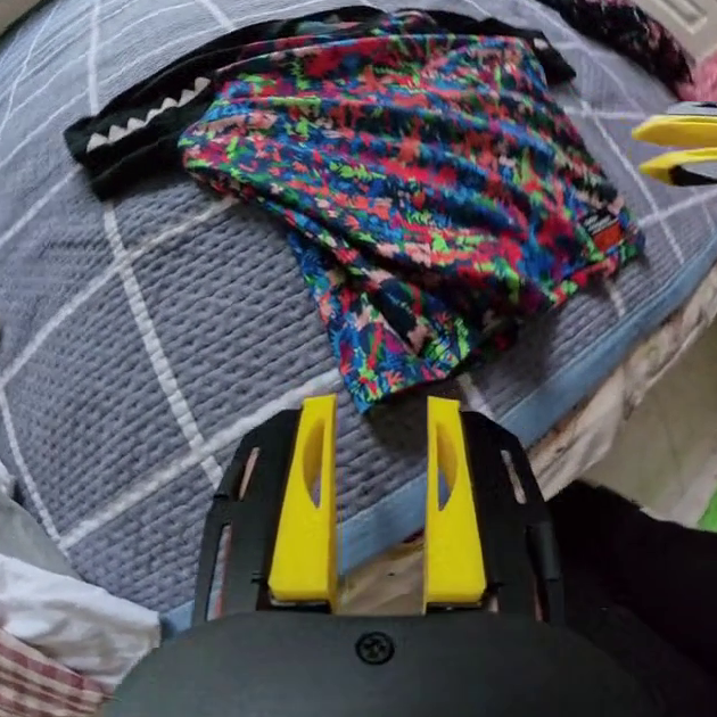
ok so the surface at (474, 282) and the surface at (602, 148), which one is further away from the camera in this shot
The surface at (602, 148).
If I'm looking through this camera, how far away is the surface at (610, 381) in metres? Round it.
Approximately 0.22 metres.
What is the depth value of the surface at (270, 283) in metres? Round it.
Approximately 0.20 metres.
Find out if the surface at (136, 360) is farther than 0.09 metres from the camera
Yes or no?
Yes.
What's the camera depth reading for the surface at (315, 294) in metres? Round it.
Approximately 0.20 metres.
Quick one: depth of the surface at (133, 359) in metres? Round it.
Approximately 0.19 metres.
